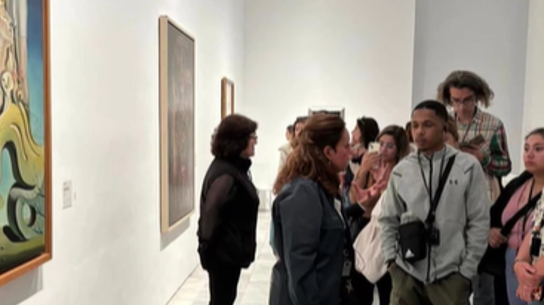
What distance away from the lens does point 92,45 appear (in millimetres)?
3109

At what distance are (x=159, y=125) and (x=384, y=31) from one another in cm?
696

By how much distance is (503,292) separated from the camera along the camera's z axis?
4.74 meters

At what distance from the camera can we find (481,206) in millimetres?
2849

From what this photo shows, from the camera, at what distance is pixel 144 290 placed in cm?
418

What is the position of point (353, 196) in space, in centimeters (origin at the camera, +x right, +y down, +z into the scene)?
(57, 31, 413)

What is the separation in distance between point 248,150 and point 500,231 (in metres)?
1.48

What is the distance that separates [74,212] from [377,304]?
332 centimetres

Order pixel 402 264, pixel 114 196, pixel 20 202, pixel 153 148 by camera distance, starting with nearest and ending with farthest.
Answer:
pixel 20 202 → pixel 402 264 → pixel 114 196 → pixel 153 148

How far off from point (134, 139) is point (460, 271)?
223 centimetres

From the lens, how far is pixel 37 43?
2373 mm

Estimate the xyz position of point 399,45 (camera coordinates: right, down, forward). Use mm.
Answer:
(2248, -1904, 10592)

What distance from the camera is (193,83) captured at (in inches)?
231

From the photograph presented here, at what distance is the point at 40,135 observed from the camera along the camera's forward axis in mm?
2380

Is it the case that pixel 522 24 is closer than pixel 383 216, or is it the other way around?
pixel 383 216

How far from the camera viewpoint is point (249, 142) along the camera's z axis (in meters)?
3.41

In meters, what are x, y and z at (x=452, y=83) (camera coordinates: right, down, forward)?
(1.21, -0.46, 4.02)

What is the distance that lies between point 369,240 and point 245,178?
0.88 meters

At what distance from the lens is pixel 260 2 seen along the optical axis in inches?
418

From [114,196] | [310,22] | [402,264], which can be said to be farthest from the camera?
[310,22]

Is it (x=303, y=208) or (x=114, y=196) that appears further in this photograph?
(x=114, y=196)

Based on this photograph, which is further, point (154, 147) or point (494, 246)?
point (154, 147)

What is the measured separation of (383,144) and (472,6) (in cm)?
810
